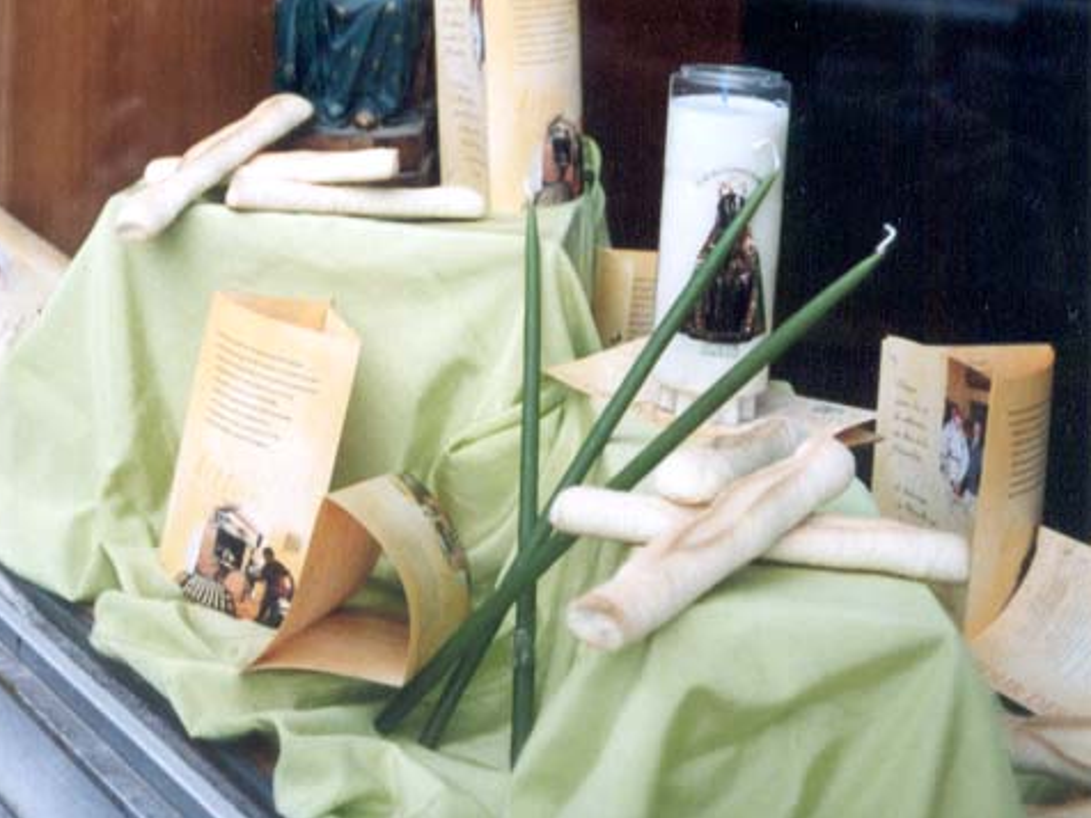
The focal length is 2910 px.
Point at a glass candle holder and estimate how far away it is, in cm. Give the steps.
Location: (702, 211)
Edges: (720, 418), (730, 69)
Span in the image = sqrt((730 - 720)^2 + (418 - 69)^2) = 349 px
Real span: about 21.0 cm
Depth = focal length * real span / span in the image = 2910 * 21.0 / 349 = 175.1 cm
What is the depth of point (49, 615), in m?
1.909
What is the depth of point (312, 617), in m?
1.774
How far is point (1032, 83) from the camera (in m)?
1.956
